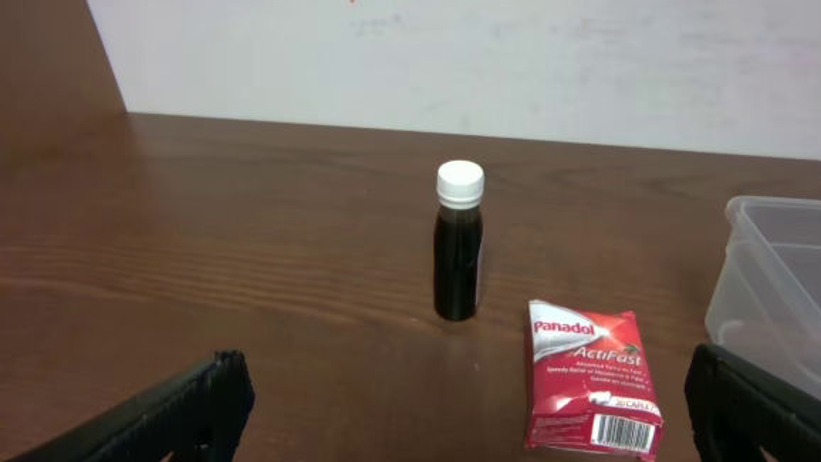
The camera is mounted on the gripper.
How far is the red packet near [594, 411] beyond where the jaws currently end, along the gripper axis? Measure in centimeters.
9.9

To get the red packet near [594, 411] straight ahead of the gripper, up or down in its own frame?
down

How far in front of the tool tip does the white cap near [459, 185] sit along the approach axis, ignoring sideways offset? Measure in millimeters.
190

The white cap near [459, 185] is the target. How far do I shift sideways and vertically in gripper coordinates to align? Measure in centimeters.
right by 0.1 and down by 4.1

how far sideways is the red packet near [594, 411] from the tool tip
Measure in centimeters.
right by 7.2

